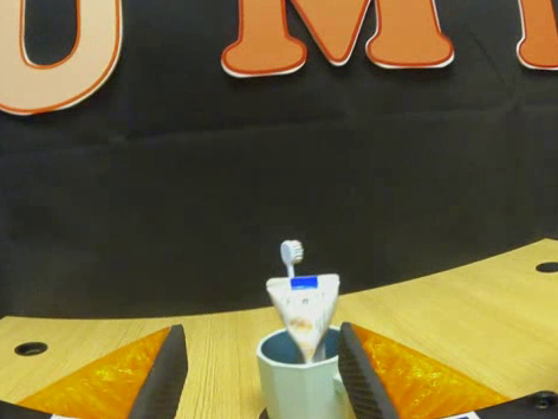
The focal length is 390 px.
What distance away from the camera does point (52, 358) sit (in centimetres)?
45.7

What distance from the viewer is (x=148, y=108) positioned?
51.3 centimetres

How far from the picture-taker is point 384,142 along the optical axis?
57.2 centimetres

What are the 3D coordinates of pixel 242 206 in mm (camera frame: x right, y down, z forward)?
(-54, -5, 571)

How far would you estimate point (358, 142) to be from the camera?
1.855 feet

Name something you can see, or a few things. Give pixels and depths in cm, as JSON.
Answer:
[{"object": "toothbrush", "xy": [291, 252], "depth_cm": 33.0}, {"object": "pale blue-green cup", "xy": [302, 397], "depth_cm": 27.9}, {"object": "white toothpaste tube", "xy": [306, 309], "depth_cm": 26.0}]

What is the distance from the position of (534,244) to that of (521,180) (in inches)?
7.55

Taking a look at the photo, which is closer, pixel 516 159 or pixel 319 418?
pixel 319 418

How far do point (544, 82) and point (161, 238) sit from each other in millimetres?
792

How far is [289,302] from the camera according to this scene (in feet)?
0.863

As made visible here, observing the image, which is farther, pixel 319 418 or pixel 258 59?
pixel 258 59

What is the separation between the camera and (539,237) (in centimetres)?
67.4

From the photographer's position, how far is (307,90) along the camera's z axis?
1.746ft

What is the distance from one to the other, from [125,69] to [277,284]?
0.432 meters

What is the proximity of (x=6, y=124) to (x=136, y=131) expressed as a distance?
0.779ft

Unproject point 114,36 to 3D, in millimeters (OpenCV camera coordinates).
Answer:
(-242, -283, 462)

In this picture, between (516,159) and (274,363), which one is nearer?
(274,363)

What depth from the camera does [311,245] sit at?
0.597 metres
